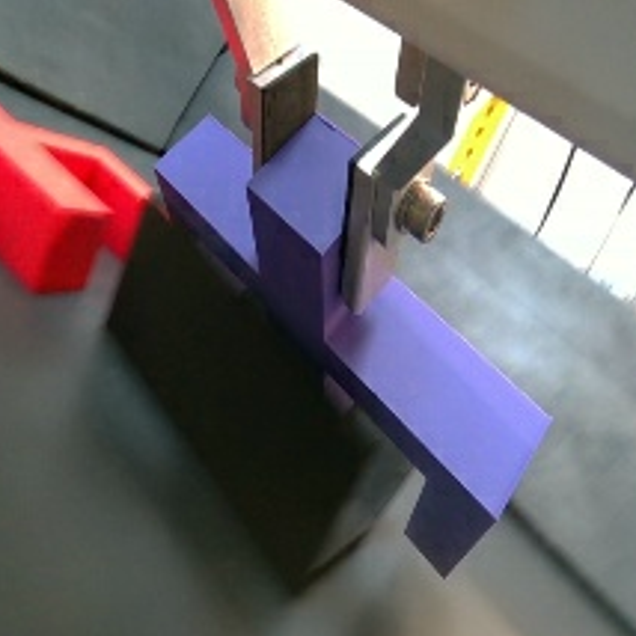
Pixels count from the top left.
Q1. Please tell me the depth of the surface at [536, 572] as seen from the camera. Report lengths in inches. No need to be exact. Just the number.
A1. 11

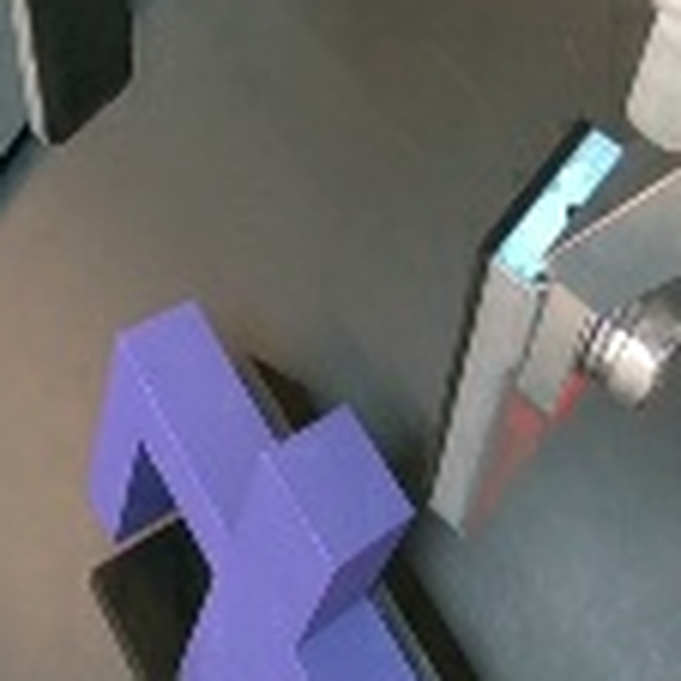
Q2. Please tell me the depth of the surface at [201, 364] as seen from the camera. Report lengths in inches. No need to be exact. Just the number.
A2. 12

